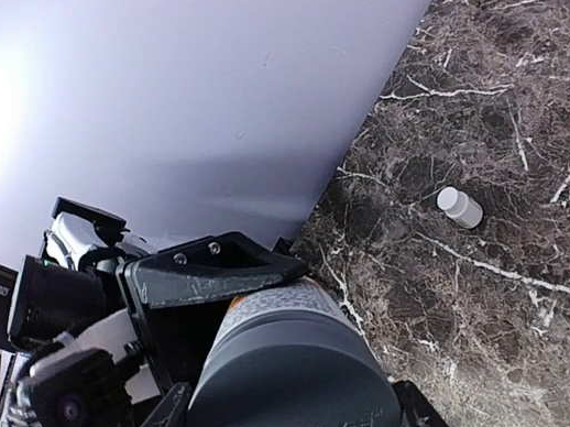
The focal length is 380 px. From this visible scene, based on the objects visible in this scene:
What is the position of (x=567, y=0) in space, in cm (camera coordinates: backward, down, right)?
(-36.4, -29.7, 39.3)

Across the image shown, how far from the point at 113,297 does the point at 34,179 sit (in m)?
0.500

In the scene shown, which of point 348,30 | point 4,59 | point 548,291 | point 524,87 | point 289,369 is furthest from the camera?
point 348,30

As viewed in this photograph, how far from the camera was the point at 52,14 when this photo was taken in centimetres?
48.8

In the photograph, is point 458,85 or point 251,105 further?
point 251,105

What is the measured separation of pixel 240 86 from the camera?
2.134 feet

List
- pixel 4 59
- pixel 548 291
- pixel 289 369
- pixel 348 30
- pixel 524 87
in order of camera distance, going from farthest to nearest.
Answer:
pixel 348 30 > pixel 4 59 > pixel 524 87 > pixel 548 291 > pixel 289 369

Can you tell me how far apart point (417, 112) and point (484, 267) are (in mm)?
296

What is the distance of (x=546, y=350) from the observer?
0.289 metres

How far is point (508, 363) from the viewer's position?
318 millimetres

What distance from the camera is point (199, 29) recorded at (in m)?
0.586

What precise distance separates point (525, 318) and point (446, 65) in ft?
1.372

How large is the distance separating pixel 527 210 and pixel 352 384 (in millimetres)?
388

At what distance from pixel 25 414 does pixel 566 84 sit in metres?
0.554

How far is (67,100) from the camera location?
557mm

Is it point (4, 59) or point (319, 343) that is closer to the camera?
point (319, 343)

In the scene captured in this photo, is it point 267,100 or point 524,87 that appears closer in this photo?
point 524,87

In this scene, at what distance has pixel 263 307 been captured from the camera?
101 millimetres

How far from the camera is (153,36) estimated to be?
56.6cm

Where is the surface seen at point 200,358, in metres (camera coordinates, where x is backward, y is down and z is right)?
(-0.177, 0.072, -0.042)

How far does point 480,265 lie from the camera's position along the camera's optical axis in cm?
39.3

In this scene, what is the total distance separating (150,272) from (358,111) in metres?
0.660

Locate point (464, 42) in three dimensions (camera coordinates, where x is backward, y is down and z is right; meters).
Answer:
(-0.527, -0.281, 0.294)
